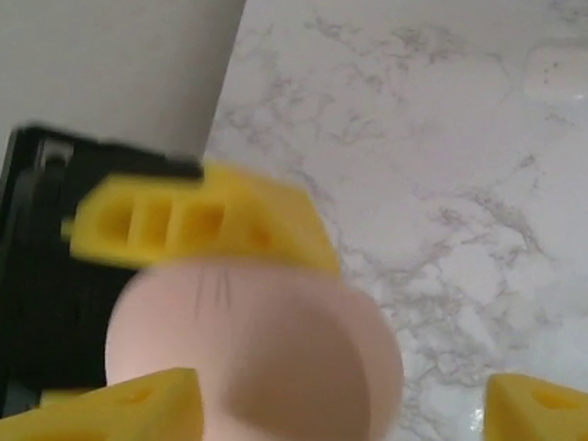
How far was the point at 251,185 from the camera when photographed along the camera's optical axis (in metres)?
0.125

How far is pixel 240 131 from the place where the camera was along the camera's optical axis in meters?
0.716

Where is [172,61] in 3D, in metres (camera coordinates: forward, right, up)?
(0.772, -0.167, 0.219)

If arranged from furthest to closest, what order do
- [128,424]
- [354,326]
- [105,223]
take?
[105,223]
[354,326]
[128,424]

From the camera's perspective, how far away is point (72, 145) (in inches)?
6.54

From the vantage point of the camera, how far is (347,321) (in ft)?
0.317

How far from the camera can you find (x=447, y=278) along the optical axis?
1.511 feet

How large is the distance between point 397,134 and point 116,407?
0.469 m

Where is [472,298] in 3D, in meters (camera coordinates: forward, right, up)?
(0.440, 0.142, -0.062)

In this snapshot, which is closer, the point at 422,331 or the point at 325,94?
the point at 422,331

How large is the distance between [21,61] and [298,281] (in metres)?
0.668

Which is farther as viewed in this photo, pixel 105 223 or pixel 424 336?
pixel 424 336

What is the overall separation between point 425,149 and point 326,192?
0.128m

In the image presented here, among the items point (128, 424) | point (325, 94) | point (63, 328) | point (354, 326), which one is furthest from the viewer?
point (325, 94)

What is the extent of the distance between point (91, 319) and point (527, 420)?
0.403 ft

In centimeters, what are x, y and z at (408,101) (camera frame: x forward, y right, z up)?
(51.3, 10.8, 11.2)

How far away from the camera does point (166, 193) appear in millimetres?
129

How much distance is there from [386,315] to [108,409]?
443 mm

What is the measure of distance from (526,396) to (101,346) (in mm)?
120

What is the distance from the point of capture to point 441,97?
485 millimetres

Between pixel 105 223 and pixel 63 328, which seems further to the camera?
pixel 63 328

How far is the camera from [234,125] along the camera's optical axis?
2.383ft

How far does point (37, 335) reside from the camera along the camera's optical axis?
0.154 meters
